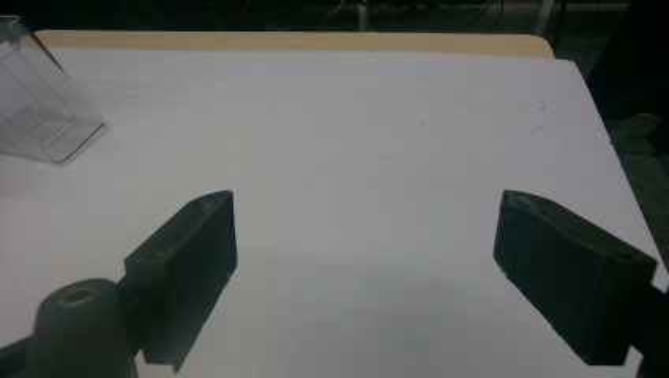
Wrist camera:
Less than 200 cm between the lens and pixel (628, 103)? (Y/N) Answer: Y
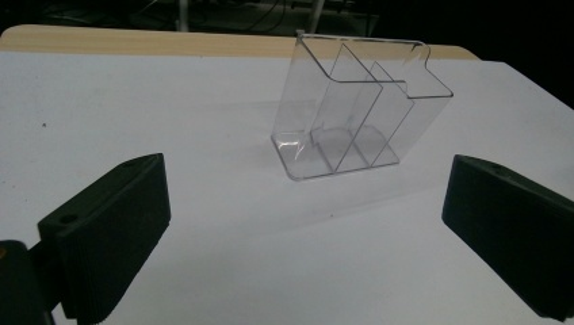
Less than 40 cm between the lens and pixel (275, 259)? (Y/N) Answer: Y
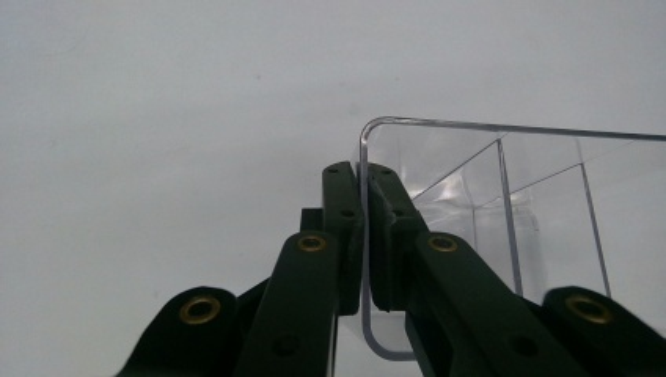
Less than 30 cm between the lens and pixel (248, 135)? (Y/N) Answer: Y
